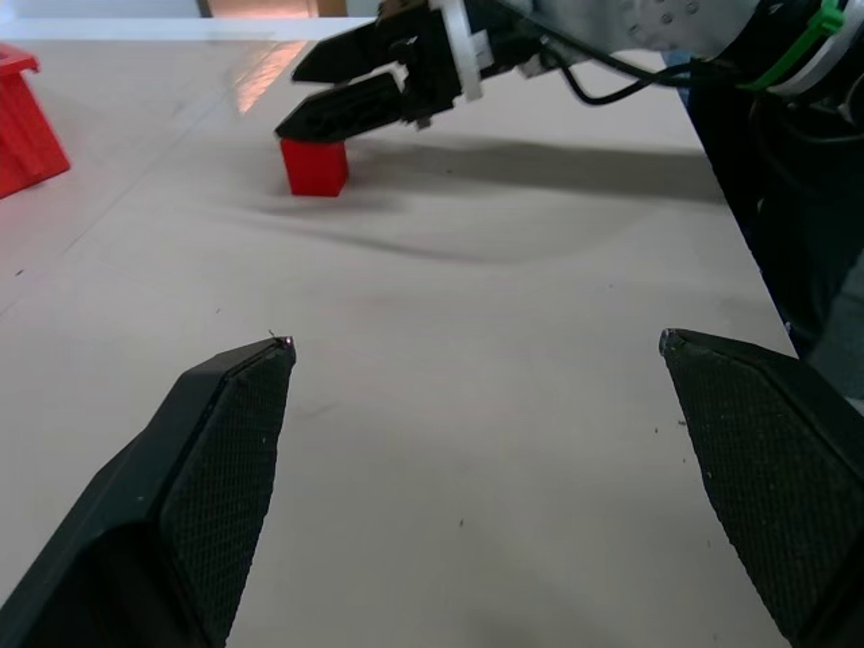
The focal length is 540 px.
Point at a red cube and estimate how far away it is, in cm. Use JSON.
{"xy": [313, 166], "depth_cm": 32.1}
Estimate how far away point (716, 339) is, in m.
0.087
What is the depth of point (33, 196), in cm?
36.5
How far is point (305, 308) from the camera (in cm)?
26.3
